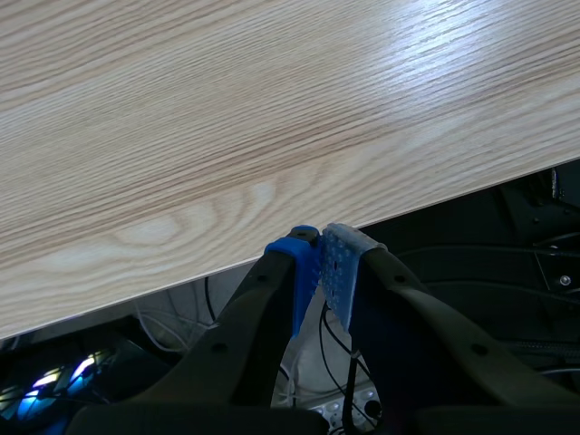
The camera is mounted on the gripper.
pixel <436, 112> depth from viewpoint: 16.2 cm
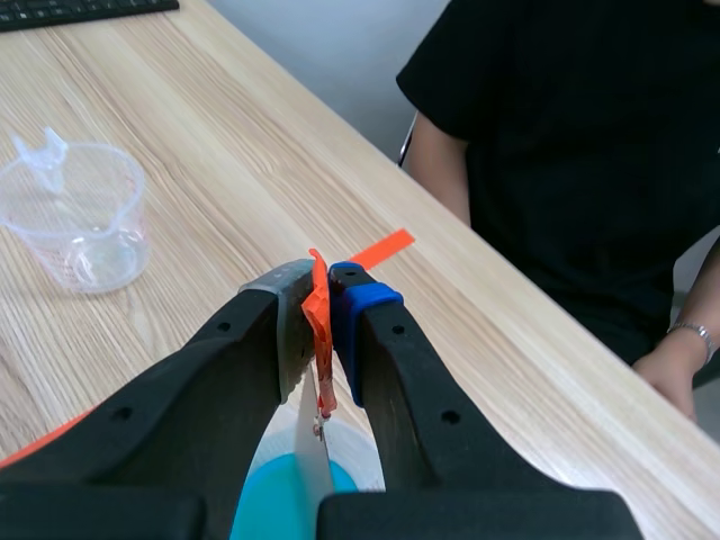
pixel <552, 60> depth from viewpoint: 48.8 cm
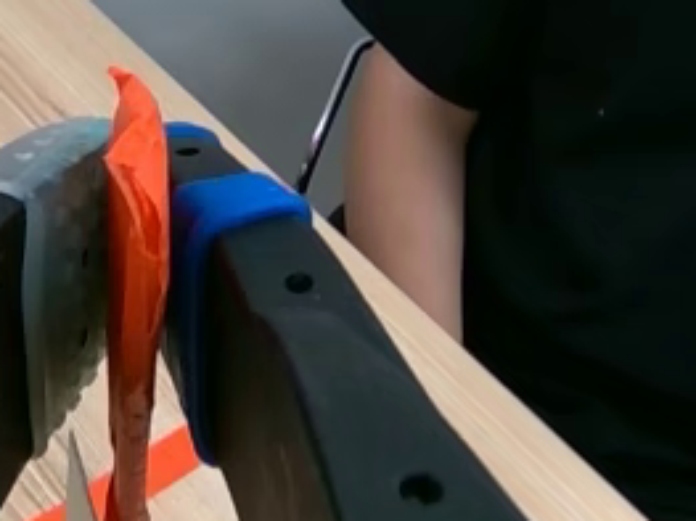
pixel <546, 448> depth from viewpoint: 53.0 cm
